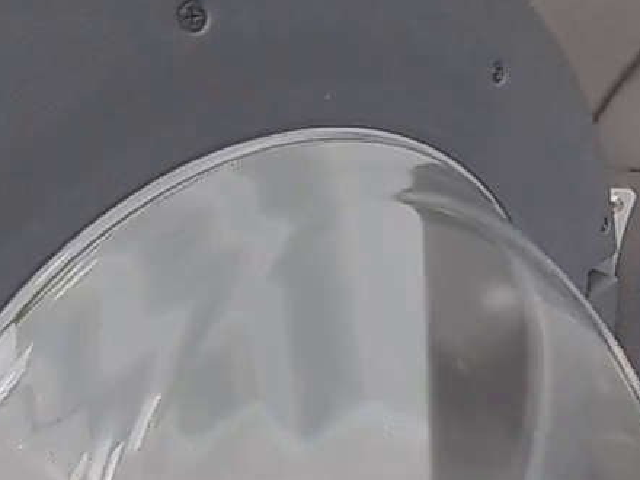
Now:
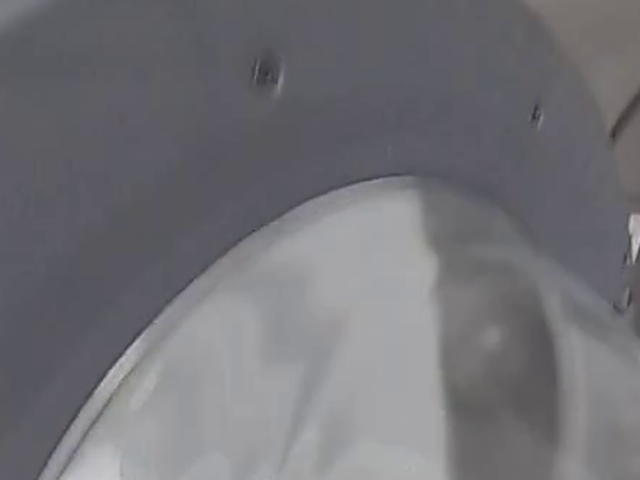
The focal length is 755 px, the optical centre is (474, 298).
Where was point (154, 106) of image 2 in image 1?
[80, 42]
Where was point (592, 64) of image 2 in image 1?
[574, 30]
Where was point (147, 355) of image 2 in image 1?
[68, 270]
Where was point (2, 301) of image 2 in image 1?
out of view
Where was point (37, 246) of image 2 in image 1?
out of view
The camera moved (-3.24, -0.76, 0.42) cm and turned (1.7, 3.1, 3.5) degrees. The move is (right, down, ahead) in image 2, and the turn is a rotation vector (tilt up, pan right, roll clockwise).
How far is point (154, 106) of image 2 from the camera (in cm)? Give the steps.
Same point in image 1: (80, 42)
Lens distortion: too large to triangulate
Depth by eye ≈ 13.7 cm
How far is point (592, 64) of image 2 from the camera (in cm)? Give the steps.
Same point in image 1: (574, 30)
Lens distortion: too large to triangulate
Depth by eye ≈ 38.3 cm
